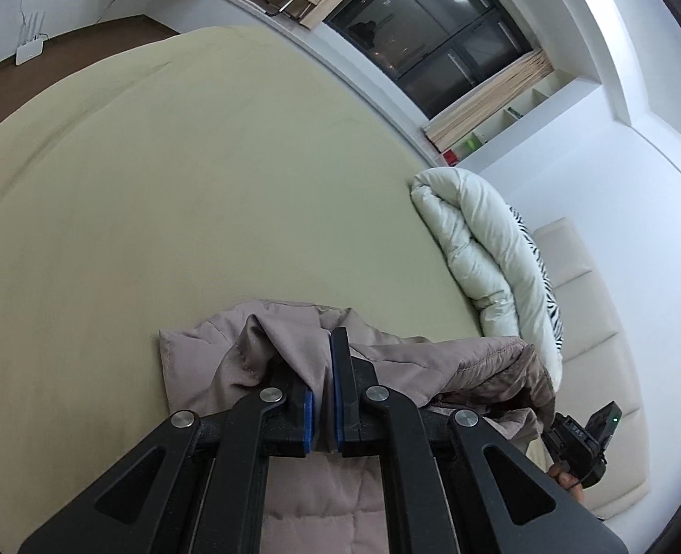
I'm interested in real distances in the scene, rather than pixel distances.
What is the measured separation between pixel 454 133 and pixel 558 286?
79.81 inches

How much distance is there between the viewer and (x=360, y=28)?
206.7 centimetres

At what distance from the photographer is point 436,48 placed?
7.227ft

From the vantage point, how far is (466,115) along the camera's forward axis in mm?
2664

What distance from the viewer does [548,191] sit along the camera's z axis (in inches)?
90.84

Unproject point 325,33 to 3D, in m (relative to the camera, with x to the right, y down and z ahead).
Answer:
(-0.103, -2.316, 2.035)

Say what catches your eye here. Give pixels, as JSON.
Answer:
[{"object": "rolled white duvet", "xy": [486, 253]}, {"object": "padded headboard", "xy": [602, 337]}, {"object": "beige bed", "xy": [193, 197]}, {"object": "mauve padded jacket", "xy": [449, 365]}]

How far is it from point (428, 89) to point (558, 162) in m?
1.605

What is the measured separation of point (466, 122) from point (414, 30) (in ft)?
3.890

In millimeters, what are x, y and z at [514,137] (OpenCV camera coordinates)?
(1813, -1397, 2322)

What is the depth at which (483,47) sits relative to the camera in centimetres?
209.3

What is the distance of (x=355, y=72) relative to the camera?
93.47 inches

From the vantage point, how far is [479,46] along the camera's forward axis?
6.875 ft

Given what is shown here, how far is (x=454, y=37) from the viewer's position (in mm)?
2066

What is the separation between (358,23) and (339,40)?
28.4 cm
